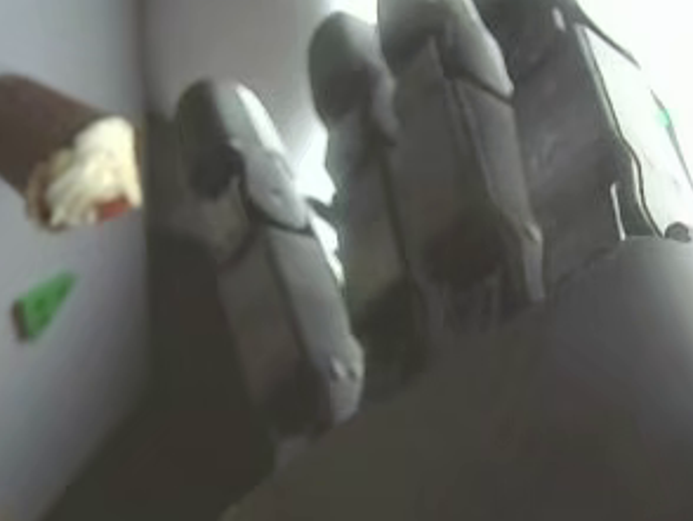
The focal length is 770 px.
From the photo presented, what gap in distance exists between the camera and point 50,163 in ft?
1.12

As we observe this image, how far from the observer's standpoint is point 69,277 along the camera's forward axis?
0.53m

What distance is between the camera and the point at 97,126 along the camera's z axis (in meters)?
0.35

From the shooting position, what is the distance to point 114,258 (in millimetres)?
580

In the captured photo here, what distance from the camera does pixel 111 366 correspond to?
2.257ft

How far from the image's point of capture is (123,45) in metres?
0.43

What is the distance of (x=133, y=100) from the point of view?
474 millimetres

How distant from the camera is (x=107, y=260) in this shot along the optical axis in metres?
0.57

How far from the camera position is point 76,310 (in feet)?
1.86

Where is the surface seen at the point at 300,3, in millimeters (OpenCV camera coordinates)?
(-23, -130, 392)
